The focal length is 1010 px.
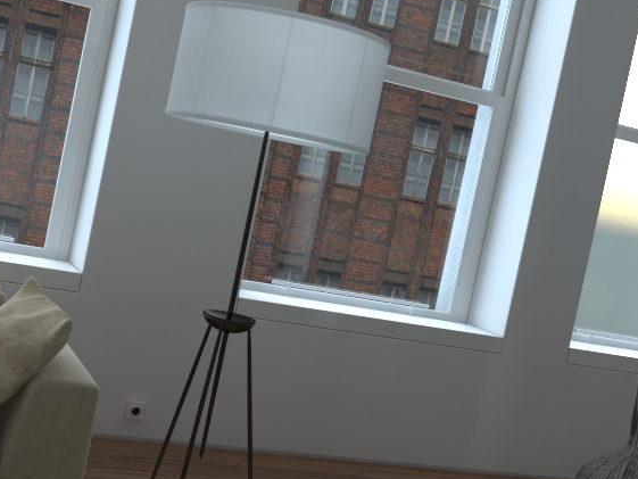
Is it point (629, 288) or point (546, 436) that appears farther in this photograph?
point (629, 288)

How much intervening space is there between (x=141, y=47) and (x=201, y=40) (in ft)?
3.34

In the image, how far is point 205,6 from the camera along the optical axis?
10.3ft

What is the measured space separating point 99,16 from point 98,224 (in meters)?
0.93

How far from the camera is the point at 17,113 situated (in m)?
4.22

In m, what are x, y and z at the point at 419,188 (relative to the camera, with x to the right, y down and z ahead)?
(0.50, -0.26, 5.06)

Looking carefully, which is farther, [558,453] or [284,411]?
[558,453]

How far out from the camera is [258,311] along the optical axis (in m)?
4.44

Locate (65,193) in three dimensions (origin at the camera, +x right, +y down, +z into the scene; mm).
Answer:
(-1108, -198, 4340)

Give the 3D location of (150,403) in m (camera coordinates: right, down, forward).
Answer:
(-0.72, 0.70, 4.29)

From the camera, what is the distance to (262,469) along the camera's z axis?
429 cm

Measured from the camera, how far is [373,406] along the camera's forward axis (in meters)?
4.74

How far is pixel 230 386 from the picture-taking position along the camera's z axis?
4.43 metres

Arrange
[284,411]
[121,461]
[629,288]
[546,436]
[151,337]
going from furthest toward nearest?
[629,288] → [546,436] → [284,411] → [151,337] → [121,461]

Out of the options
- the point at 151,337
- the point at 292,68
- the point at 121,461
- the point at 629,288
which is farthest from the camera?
the point at 629,288

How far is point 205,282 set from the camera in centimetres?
432

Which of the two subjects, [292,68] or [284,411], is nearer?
[292,68]

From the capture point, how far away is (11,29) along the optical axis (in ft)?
13.6

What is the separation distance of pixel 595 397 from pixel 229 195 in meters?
2.25

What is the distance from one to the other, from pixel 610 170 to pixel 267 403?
2.33 m

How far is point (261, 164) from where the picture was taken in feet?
11.1

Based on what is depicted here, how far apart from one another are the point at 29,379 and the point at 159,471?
1423 millimetres

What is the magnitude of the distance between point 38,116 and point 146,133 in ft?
1.70
